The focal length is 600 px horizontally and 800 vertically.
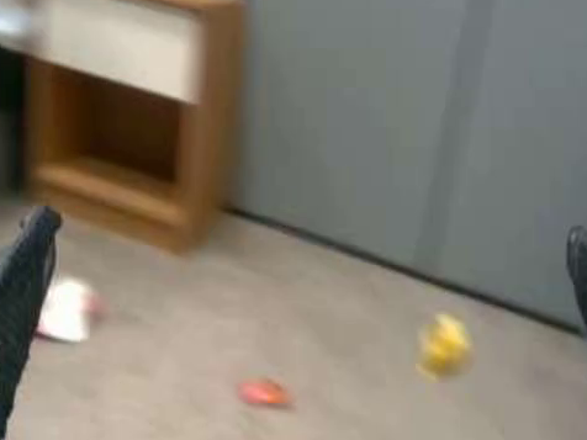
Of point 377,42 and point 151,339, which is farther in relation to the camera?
point 377,42

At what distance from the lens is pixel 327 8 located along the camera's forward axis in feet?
4.908

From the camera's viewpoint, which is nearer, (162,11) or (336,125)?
(162,11)

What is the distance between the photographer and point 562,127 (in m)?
1.415

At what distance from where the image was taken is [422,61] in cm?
146.6

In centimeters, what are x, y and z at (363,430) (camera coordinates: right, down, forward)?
(11.4, 26.3, 99.0)

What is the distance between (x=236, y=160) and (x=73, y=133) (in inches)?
16.69

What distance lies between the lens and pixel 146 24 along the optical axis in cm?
126.2

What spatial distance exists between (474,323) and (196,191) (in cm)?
69.0

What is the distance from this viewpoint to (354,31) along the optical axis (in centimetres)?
149.1

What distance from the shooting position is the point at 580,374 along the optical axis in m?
1.319

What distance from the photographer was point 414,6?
1.446 m

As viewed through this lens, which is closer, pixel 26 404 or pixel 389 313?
pixel 26 404

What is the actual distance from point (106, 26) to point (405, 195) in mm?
774

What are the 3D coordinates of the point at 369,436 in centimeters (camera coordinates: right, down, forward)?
(12.4, 26.8, 98.1)

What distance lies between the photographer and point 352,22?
4.884 feet

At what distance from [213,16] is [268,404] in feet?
2.140
